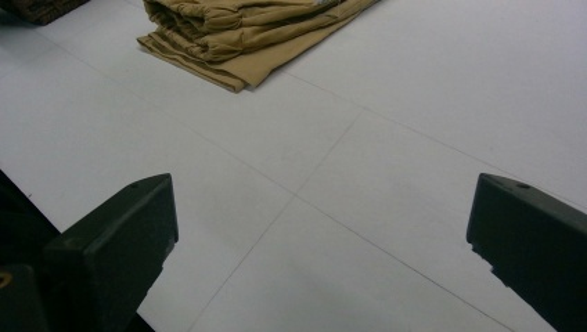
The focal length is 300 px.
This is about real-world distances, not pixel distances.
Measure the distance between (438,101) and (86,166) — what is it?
0.902 ft

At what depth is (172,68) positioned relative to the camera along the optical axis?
0.914 ft

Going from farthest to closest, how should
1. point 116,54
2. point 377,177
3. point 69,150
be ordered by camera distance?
point 116,54
point 69,150
point 377,177

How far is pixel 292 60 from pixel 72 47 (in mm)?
227

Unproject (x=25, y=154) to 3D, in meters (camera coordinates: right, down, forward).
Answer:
(-0.207, -0.009, 0.231)

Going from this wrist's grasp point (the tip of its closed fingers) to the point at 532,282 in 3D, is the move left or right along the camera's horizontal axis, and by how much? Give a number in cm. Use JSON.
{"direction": "right", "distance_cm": 4.8}

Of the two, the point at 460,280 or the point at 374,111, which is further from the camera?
the point at 374,111

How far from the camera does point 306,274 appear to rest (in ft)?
0.566

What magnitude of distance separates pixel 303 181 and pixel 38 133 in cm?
22.1

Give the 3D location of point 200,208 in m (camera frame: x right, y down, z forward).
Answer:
(-0.061, 0.028, 0.199)

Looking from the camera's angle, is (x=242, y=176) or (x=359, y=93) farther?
(x=359, y=93)

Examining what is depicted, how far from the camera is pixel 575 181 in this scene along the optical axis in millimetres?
197

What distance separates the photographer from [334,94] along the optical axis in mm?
250

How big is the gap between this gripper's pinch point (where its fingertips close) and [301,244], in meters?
0.081

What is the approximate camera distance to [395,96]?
0.807 feet

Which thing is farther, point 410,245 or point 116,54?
point 116,54

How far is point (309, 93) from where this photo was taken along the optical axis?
252 mm

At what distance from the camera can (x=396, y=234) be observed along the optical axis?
18.3 centimetres

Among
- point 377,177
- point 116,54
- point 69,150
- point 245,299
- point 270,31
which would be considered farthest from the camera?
point 116,54

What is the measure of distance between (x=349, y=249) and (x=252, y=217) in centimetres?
6.3

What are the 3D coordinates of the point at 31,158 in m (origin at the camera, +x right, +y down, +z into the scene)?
(-0.201, -0.005, 0.229)

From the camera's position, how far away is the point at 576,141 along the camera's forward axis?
0.700 ft

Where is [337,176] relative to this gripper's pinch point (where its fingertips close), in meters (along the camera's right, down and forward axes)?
(0.021, 0.001, 0.095)

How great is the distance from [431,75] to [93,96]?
29.5 centimetres

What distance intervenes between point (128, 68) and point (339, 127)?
20.8cm

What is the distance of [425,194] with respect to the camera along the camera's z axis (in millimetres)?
197

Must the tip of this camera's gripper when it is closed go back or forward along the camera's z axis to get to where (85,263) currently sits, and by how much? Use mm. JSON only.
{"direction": "back", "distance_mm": 55}
